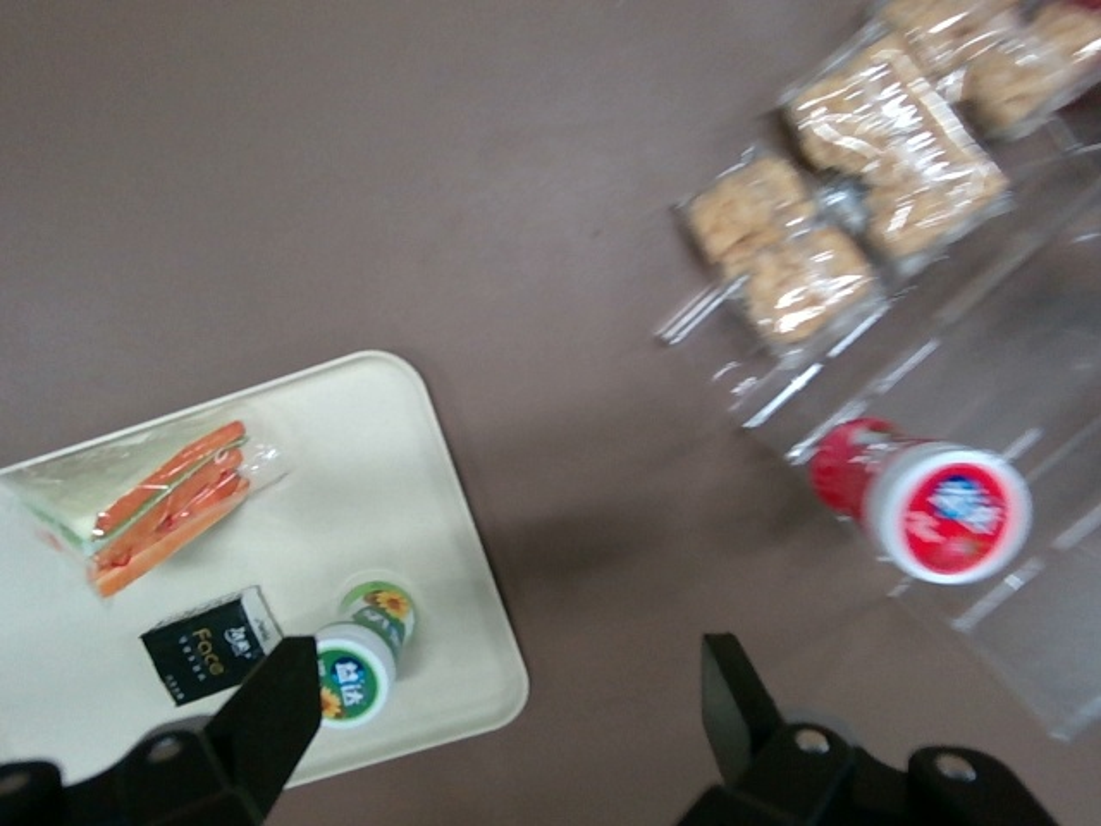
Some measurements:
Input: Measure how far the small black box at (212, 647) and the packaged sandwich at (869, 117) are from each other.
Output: ~19.5 in
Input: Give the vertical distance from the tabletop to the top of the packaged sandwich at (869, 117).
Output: ~2.2 in
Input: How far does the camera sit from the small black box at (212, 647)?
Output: ~16.4 in
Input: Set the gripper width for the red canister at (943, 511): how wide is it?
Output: ~2.0 in
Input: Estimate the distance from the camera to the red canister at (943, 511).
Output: ~9.9 in
